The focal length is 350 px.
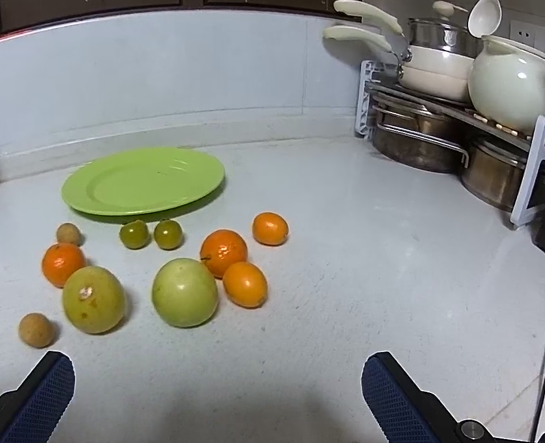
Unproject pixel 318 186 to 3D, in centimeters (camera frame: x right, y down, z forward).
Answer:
(6.6, -5.0, 49.2)

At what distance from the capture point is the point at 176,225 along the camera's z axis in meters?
0.330

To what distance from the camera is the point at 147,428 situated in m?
0.172

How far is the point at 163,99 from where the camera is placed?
0.557 meters

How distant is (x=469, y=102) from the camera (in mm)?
518

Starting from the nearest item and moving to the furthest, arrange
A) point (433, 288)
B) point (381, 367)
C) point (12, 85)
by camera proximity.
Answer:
point (381, 367) < point (433, 288) < point (12, 85)

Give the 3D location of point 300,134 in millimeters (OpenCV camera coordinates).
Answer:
(59, -172, 683)

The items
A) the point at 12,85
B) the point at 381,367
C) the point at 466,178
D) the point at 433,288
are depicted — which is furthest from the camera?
the point at 466,178

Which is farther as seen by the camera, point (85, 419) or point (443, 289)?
point (443, 289)

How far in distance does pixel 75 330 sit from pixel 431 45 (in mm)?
667

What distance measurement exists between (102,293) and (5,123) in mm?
457

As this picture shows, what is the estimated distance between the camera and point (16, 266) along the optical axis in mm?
286

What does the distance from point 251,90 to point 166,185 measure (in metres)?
0.275

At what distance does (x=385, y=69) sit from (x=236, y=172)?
0.409 metres

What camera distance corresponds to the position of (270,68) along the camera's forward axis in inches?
24.01

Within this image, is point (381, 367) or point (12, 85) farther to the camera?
point (12, 85)

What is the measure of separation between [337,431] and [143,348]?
0.475 ft

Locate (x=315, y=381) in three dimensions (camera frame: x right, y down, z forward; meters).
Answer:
(0.031, 0.105, 0.216)

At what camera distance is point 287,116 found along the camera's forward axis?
0.658m

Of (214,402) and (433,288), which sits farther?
(433,288)

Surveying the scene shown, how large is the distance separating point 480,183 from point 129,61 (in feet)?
1.992

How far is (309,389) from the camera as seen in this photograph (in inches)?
8.26

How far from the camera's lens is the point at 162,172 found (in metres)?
0.492
